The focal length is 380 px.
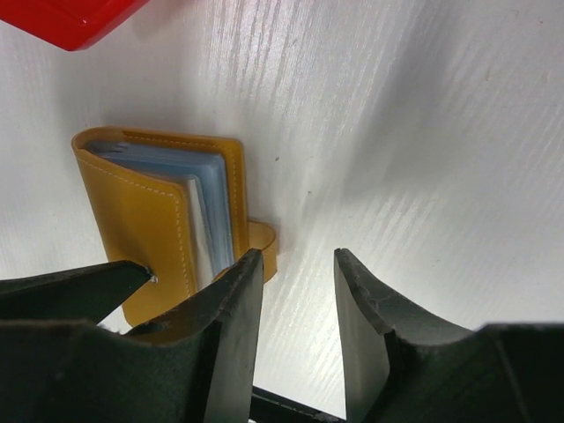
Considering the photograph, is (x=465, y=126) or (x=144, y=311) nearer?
(x=465, y=126)

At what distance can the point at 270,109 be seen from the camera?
0.513 feet

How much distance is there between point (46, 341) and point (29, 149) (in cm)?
20.8

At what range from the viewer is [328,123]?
0.152 metres

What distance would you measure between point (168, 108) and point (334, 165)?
7.6 cm

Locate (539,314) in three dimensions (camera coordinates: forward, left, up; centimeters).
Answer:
(17.0, -12.0, -4.8)

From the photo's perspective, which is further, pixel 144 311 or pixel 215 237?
pixel 144 311

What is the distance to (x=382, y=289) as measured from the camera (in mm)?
98

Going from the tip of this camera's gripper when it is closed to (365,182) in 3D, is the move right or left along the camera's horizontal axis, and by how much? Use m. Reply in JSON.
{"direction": "right", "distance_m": 0.030}

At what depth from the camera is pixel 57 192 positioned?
0.215m

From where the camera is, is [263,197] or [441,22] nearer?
[441,22]

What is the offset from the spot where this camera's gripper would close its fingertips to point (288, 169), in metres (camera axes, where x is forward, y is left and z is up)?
(0.019, 0.003, 0.036)

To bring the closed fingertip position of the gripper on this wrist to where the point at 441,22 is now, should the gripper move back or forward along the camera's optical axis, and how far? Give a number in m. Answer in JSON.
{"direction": "back", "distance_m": 0.026}

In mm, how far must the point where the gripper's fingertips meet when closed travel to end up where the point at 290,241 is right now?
39

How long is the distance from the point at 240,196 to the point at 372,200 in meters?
0.059

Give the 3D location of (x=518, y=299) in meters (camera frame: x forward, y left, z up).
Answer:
(0.169, -0.109, -0.041)

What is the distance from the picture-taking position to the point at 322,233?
7.11 inches

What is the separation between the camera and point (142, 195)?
147 mm

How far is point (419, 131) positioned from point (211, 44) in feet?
0.287

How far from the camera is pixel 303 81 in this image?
5.77 inches

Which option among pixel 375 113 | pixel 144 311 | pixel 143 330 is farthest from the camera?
pixel 144 311

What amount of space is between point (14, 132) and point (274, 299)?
0.160 m

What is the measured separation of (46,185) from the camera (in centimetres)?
21.5

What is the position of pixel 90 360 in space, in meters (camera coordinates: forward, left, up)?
(0.036, 0.018, -0.014)

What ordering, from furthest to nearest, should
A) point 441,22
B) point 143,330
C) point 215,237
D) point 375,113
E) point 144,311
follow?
point 144,311, point 215,237, point 375,113, point 441,22, point 143,330

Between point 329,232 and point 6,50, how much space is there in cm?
16.8

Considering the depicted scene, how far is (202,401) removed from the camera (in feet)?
0.203
